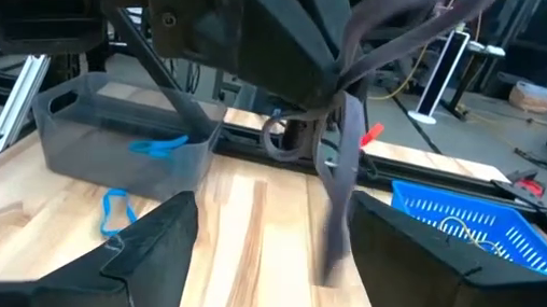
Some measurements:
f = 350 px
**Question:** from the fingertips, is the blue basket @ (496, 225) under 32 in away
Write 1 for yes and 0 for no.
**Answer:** 1

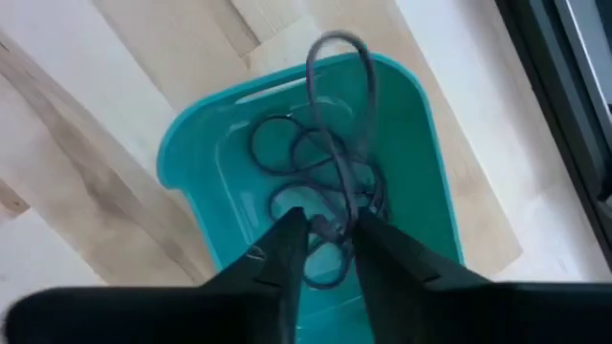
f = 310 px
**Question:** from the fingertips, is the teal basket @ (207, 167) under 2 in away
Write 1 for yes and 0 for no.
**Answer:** 0

